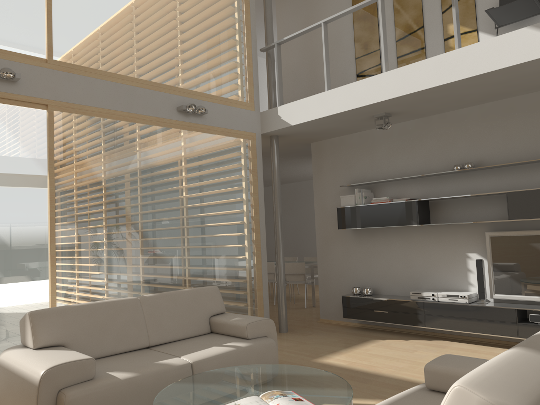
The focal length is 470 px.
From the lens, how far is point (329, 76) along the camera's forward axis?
18.6 feet

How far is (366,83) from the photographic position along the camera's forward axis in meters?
5.17

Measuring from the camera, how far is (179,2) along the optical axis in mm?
5596

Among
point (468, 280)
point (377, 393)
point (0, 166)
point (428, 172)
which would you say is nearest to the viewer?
point (377, 393)

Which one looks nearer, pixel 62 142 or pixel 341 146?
pixel 62 142

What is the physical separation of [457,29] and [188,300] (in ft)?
11.9

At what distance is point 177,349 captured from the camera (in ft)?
12.6

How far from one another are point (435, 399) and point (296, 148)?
549cm

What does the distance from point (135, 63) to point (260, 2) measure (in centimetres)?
391

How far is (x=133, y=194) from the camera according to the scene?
4.96 meters

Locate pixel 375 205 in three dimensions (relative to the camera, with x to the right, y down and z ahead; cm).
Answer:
(135, 4, 599)

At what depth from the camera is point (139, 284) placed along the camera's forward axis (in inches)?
194

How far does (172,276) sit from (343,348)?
2094mm

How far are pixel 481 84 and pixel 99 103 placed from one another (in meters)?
3.82

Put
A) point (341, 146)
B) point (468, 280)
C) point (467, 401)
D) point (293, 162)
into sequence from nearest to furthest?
point (467, 401) → point (468, 280) → point (341, 146) → point (293, 162)

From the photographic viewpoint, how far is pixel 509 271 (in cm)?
503

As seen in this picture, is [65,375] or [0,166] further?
[0,166]

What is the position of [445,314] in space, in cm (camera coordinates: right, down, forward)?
(199, 127, 531)

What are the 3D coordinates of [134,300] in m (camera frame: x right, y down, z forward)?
(-1.16, 0.84, 4.01)

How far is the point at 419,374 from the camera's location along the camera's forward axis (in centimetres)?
423

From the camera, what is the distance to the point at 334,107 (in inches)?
216

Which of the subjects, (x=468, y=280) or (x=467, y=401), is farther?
(x=468, y=280)

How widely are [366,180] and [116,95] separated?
3415 millimetres
